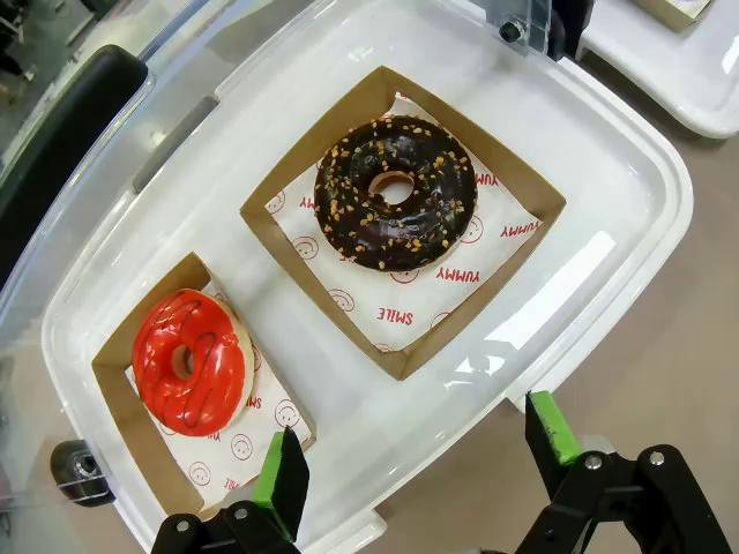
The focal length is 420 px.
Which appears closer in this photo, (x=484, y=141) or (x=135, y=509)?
(x=484, y=141)

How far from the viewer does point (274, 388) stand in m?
0.25

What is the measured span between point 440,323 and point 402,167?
90 millimetres

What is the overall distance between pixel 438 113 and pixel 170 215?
0.21 meters

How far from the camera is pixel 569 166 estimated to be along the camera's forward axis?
0.757 ft

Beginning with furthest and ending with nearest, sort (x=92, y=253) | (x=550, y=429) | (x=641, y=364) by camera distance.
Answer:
(x=92, y=253) > (x=641, y=364) > (x=550, y=429)

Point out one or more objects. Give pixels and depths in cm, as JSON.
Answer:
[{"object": "nutty chocolate donut", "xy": [395, 192], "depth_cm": 23.7}, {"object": "red donut", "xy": [191, 361], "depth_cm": 24.7}]

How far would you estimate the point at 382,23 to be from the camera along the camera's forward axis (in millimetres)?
274

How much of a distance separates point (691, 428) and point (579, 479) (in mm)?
201

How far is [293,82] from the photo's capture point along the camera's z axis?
285 mm

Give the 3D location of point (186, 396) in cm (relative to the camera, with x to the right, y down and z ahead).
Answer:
(-11.2, 7.0, 23.5)

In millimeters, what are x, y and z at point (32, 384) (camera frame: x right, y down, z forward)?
(-334, 101, 311)

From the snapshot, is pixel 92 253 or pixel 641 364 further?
pixel 92 253

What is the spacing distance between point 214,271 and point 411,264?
0.14 metres

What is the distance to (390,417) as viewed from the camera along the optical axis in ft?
0.78

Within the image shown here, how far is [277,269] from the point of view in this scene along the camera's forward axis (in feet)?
0.87

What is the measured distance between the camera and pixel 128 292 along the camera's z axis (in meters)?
0.29

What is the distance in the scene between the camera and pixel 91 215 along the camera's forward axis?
30.8 centimetres
